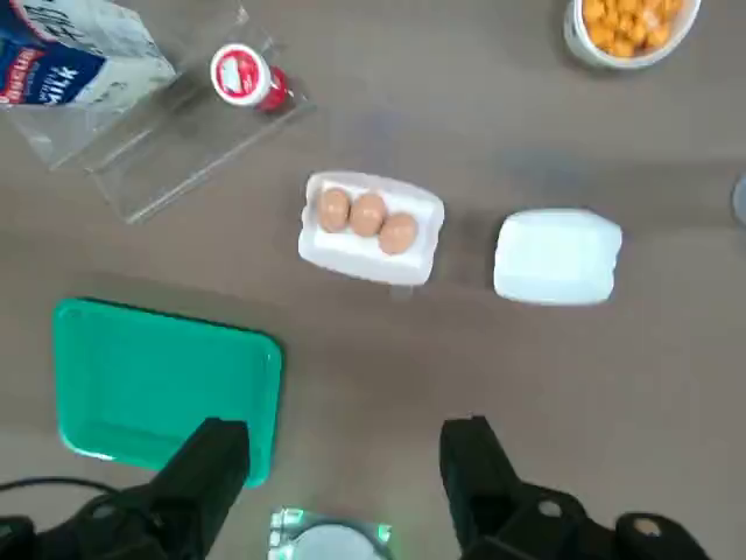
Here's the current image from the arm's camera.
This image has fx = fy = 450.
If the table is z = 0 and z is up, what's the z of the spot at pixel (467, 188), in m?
0.000 metres
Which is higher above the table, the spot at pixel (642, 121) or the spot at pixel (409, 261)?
The spot at pixel (409, 261)
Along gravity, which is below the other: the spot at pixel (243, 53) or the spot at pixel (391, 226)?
The spot at pixel (391, 226)
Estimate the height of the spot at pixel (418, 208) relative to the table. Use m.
0.017 metres
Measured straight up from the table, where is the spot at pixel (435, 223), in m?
0.020 metres
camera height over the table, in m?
0.589 metres
